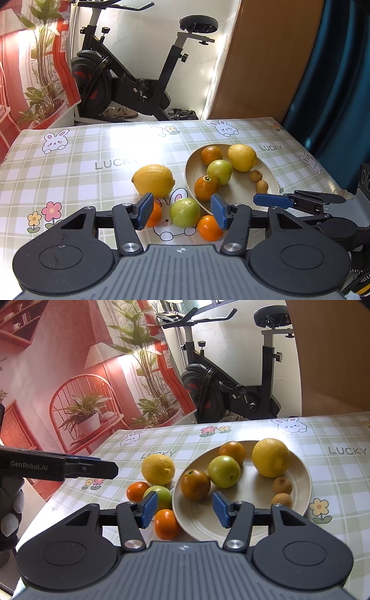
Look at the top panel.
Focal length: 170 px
Q: How do the wooden panel @ (266, 60) and the green fruit @ (185, 212) compare, which is closer to the camera? Tell me briefly.
A: The green fruit, it seems.
Q: Does the width of the green fruit @ (185, 212) exceed 3 cm?
A: yes
Q: Which is farther from the spot the photo was taken from, the lemon @ (242, 157) or the exercise bike @ (130, 76)? Tell me briefly.
A: The exercise bike sits farther back.
Q: Next, the distance between the green fruit @ (185, 212) and the exercise bike @ (130, 76). Tell me briefly.
A: My estimate is 75.9 cm.
